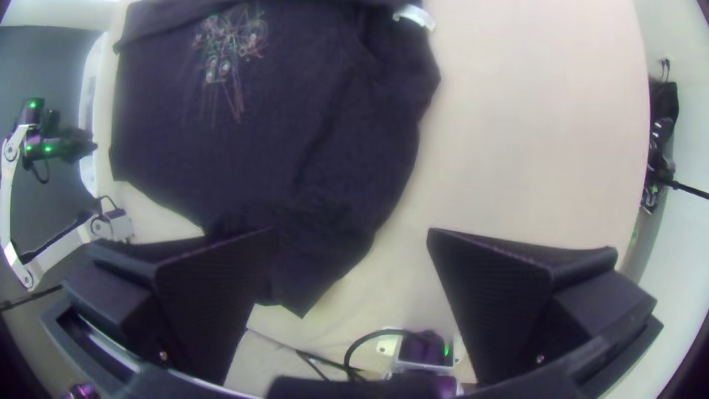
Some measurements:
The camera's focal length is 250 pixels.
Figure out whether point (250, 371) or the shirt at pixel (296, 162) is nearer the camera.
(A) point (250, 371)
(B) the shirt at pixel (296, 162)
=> (B) the shirt at pixel (296, 162)
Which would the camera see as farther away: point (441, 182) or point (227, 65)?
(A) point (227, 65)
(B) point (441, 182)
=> (A) point (227, 65)
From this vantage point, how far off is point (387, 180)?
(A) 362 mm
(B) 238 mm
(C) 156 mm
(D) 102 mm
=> (B) 238 mm
